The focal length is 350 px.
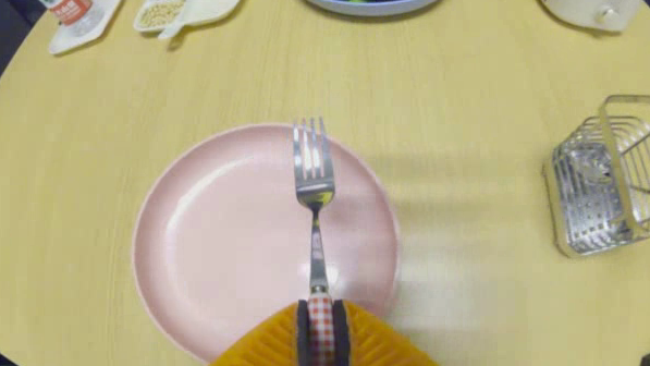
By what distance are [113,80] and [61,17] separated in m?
0.20

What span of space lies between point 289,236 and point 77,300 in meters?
0.23

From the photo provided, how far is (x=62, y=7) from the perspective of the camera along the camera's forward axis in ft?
1.10

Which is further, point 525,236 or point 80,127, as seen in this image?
point 80,127

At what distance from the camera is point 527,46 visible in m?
0.30

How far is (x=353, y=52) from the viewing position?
0.32 m

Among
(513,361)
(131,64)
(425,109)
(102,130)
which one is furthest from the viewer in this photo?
(131,64)

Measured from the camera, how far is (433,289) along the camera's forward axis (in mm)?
235

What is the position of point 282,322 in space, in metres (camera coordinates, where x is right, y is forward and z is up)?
(-0.016, 0.125, -0.062)

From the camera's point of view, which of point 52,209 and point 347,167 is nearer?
point 347,167

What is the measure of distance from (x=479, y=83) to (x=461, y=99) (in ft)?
0.10

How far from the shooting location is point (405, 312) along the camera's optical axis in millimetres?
232

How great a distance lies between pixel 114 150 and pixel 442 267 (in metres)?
0.33

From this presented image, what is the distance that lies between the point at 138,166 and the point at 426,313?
289 millimetres

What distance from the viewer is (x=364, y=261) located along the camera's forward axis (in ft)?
0.78

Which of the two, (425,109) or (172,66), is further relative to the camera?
(172,66)

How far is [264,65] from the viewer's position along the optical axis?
330mm

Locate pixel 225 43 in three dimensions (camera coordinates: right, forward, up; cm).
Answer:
(-11.2, 35.0, 17.6)

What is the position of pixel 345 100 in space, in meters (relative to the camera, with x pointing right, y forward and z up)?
(0.018, 0.303, 0.083)

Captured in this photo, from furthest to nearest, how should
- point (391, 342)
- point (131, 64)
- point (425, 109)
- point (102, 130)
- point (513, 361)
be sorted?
point (131, 64) > point (102, 130) > point (425, 109) > point (513, 361) > point (391, 342)

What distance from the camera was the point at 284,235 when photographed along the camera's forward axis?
257mm

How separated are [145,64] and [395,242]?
35.7 cm

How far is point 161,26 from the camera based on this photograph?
13.96 inches
